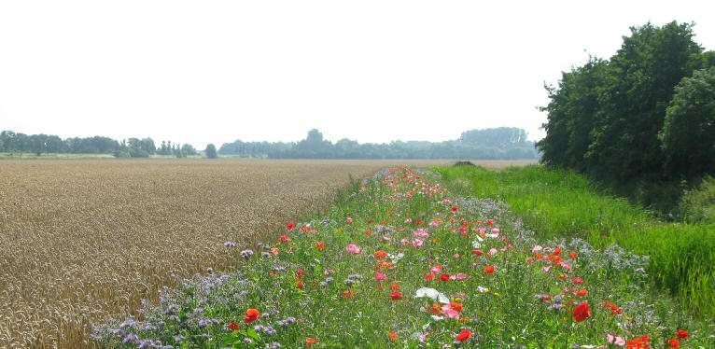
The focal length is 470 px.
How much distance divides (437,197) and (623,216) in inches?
170

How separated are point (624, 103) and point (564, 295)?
64.6ft

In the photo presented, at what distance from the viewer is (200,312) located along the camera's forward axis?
4.33 meters

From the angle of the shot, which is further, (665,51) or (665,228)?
(665,51)

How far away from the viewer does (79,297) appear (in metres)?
6.09

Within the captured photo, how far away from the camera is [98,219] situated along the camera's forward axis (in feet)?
41.0

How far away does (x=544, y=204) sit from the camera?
1252cm

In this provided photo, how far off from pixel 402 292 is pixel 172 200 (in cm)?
1528

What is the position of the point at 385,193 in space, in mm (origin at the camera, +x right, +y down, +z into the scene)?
(851, 592, 14461)

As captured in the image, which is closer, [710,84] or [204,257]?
[204,257]

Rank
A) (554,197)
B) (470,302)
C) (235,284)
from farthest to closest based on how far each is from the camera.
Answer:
(554,197)
(235,284)
(470,302)

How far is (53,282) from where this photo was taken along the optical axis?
6.63m

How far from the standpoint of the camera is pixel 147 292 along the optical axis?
6.16m

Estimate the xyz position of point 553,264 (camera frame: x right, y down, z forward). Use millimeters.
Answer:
(2334, 1070, 5555)

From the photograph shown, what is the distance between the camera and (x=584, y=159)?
82.4 feet

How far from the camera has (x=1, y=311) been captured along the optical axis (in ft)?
18.6

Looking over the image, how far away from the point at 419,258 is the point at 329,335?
230 centimetres

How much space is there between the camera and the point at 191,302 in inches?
189

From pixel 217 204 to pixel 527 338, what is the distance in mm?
14285

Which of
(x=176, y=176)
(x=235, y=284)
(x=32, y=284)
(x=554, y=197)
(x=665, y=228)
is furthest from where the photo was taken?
(x=176, y=176)

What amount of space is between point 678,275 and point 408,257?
403cm

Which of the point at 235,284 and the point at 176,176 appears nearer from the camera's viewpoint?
the point at 235,284

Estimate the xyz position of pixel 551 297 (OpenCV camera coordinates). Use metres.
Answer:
(1.80, 1.14, 4.34)
